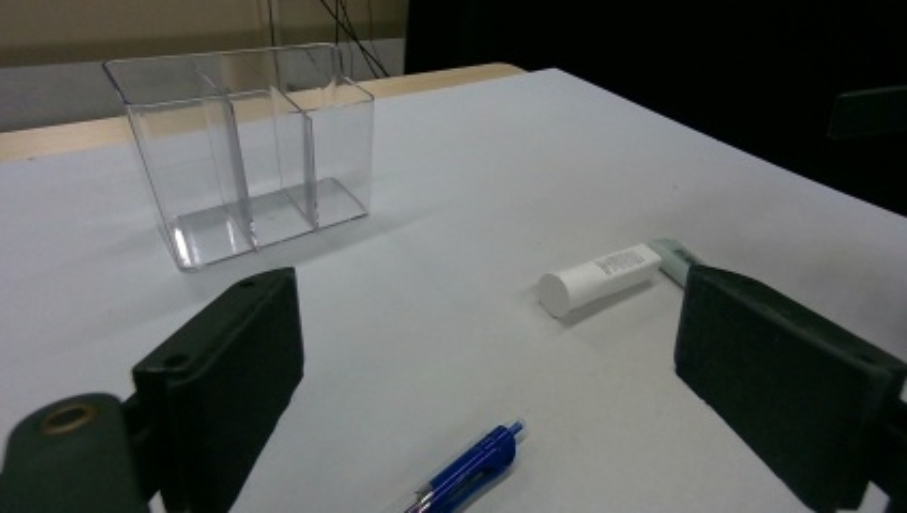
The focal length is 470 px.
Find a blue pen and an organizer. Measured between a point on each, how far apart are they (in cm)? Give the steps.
Blue pen: at (486, 460), depth ≈ 19.5 cm
Organizer: at (253, 118), depth ≈ 24.1 cm
Difference across the image ≈ 19.7 cm
Depth difference = 24.1 - 19.5 = 4.6 cm
Distance = sqrt(difference across the image^2 + depth difference^2) = sqrt(19.7^2 + 4.6^2) = 20.2 cm
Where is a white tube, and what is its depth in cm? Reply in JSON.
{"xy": [572, 287], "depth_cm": 26.6}
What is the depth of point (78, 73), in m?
1.292
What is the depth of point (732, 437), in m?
0.230
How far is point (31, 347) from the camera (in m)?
0.216
